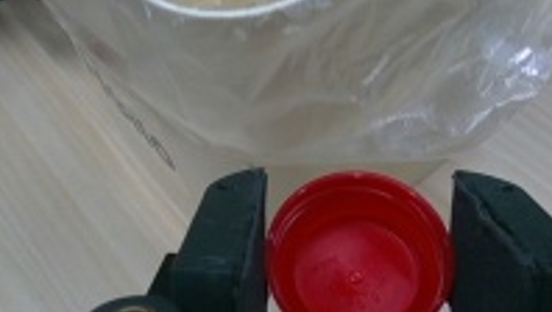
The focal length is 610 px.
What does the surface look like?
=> It is a pale, light-brown surface with a wood-grain look.
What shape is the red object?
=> It is round, with a raised rim and a recessed middle.
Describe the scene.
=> Two dark gripper fingers are on either side of a round red object, seen from above. Behind it is a clear, crinkled plastic bag or wrap with a pale rounded rim partly visible at the top. Everything is over a light wood-grain surface.
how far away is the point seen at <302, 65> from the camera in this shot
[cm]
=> 14.4
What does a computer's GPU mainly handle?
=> Graphics and parallel computations
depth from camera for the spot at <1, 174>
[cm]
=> 28.4
